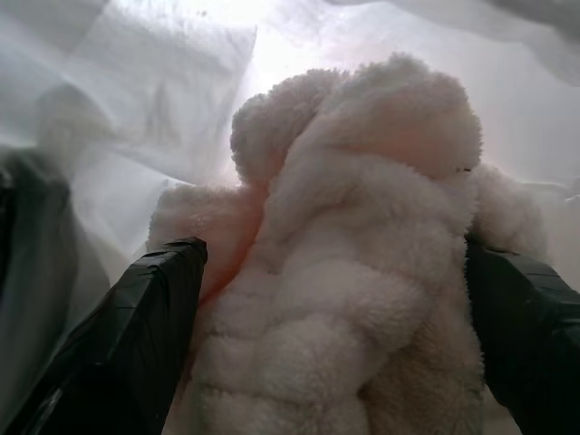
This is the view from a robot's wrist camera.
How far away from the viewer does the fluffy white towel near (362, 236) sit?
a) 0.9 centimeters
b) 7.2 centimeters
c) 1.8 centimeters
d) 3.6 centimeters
b)
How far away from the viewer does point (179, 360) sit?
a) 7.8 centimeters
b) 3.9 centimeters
a)
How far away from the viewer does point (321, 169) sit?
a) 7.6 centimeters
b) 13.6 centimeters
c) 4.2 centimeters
a)
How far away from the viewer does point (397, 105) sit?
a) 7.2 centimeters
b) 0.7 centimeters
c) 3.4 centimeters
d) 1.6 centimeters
a)
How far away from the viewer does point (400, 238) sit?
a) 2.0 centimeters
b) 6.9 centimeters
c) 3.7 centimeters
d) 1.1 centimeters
b)
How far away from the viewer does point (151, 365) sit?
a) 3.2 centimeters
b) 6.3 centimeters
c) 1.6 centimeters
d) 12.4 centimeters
b)
